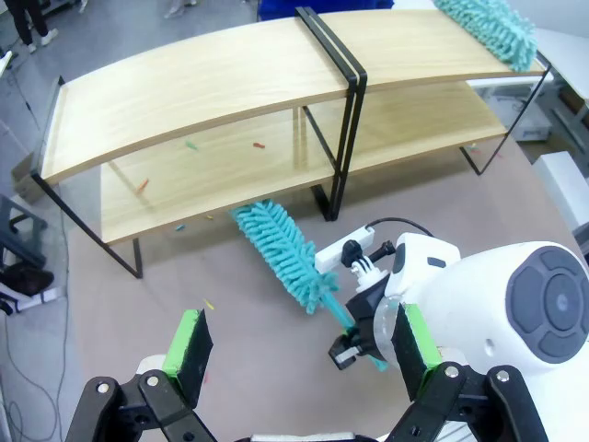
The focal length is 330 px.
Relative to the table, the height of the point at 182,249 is 0.0 centimetres.
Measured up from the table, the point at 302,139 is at 15.8 centimetres.
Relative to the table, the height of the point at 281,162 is 15.9 centimetres.
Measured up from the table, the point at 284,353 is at 0.0 centimetres.
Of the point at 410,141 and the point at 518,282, the point at 410,141 is lower.
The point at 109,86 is 34.0 centimetres above the table.
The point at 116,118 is 33.9 centimetres above the table.
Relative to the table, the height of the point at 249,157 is 15.9 centimetres.
